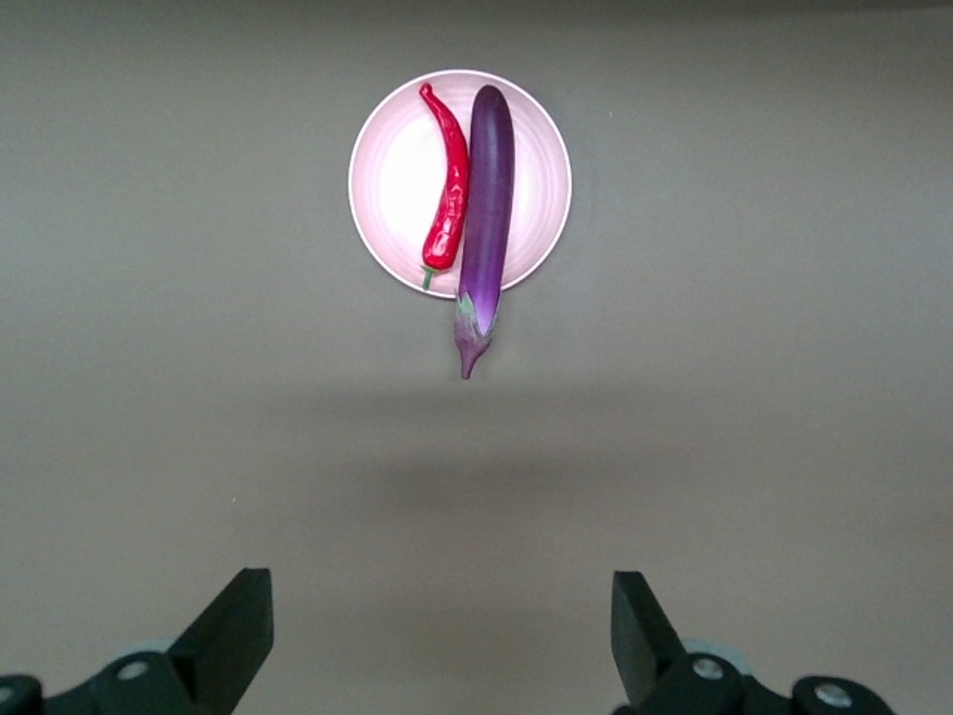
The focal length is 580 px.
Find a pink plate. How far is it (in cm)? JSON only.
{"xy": [398, 160], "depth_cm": 52.4}
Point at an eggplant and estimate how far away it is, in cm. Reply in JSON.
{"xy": [492, 122], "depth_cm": 47.9}
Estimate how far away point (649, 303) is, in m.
0.543
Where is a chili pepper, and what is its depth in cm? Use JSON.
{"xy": [441, 245], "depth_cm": 50.9}
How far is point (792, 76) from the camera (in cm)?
52.0
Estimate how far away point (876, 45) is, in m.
0.516
